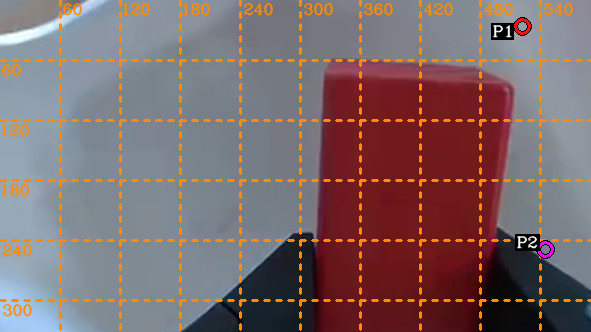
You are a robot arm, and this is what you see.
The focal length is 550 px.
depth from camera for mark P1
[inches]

5.7 inches.

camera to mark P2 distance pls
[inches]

6.2 inches.

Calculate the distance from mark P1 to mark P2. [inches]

2.5 inches.

